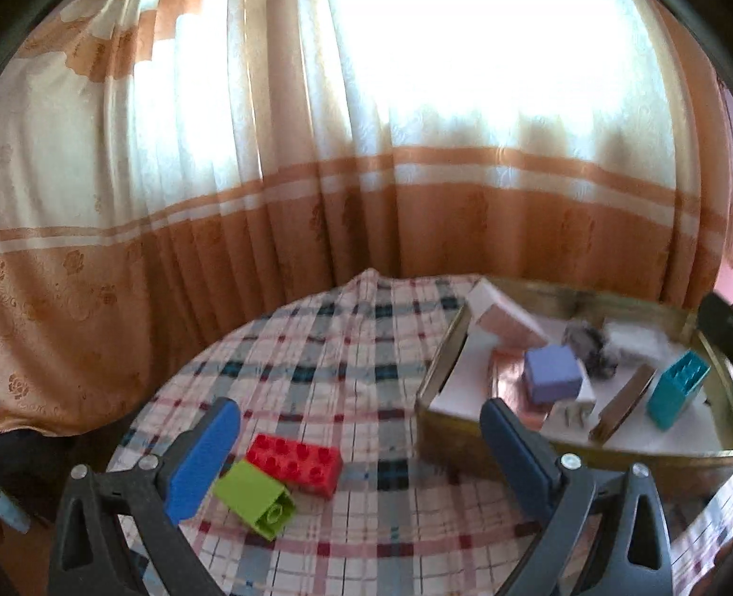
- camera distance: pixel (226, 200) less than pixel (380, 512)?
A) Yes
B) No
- B
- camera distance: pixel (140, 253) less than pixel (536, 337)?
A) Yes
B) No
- B
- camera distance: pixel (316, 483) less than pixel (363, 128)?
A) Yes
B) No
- A
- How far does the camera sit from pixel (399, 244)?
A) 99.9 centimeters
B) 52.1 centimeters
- B
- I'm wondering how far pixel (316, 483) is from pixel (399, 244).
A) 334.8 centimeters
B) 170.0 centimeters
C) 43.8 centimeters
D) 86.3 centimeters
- C
